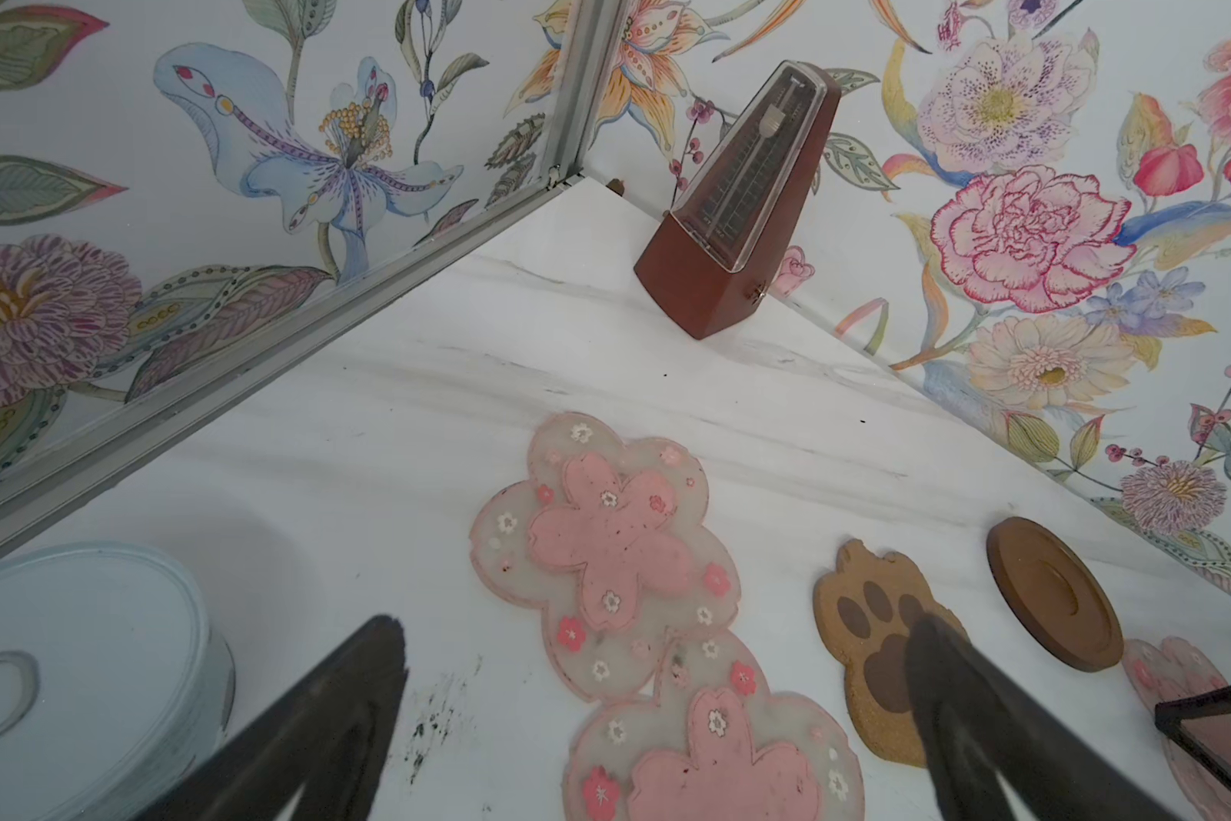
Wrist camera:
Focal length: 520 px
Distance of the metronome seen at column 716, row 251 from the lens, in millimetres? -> 425
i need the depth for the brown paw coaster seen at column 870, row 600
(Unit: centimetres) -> 33.8
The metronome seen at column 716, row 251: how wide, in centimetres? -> 8.9
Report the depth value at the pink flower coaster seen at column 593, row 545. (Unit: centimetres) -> 29.4
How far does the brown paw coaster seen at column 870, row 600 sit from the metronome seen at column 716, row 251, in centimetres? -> 26.1
